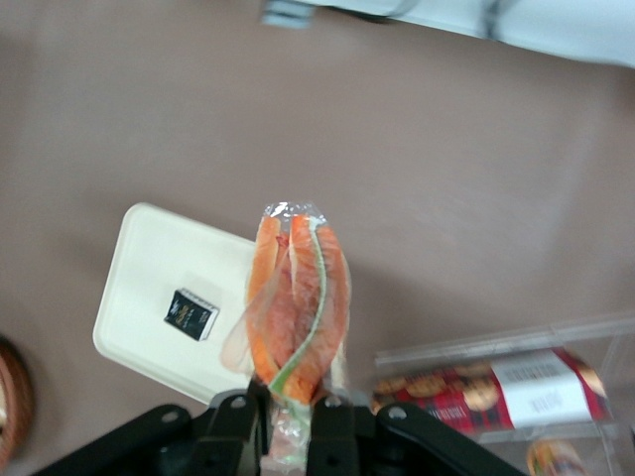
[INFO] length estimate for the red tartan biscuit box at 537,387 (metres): 0.24
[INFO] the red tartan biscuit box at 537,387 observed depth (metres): 0.39
